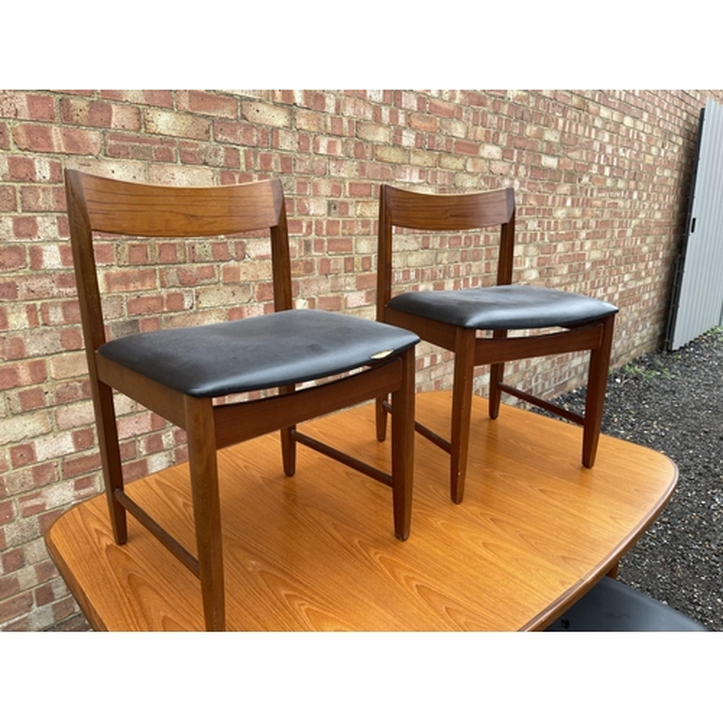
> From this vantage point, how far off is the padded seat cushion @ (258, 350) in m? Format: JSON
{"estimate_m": 1.35}
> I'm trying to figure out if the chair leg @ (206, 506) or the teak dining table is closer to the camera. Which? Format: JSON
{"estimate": "chair leg"}
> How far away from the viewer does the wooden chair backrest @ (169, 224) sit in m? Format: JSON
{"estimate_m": 1.59}
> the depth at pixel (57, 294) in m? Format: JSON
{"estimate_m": 1.84}
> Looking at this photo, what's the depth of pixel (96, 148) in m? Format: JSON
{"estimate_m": 1.84}
